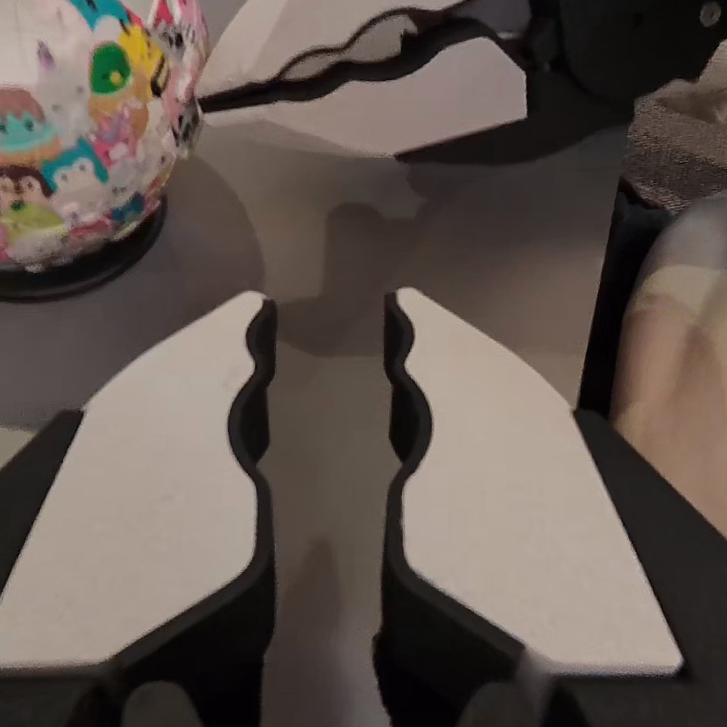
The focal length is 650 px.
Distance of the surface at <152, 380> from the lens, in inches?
Estimated at 3.9in.
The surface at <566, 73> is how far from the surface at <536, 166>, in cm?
It comes to 12.0cm.
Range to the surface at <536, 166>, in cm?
Roughly 30.5cm.
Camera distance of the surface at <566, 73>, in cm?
Somewhere near 18.7cm.
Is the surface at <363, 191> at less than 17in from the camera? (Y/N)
Y
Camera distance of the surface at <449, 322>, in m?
That's 0.115m.
